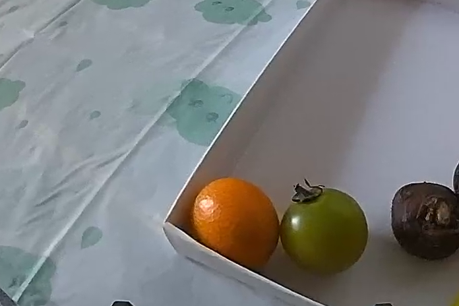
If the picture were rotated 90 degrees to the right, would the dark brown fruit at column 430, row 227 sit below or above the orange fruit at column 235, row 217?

below

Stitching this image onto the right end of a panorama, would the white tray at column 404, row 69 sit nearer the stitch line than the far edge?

no

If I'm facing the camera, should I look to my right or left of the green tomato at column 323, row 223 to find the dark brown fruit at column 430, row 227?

left

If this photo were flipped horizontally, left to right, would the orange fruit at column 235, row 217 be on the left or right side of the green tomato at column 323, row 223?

right

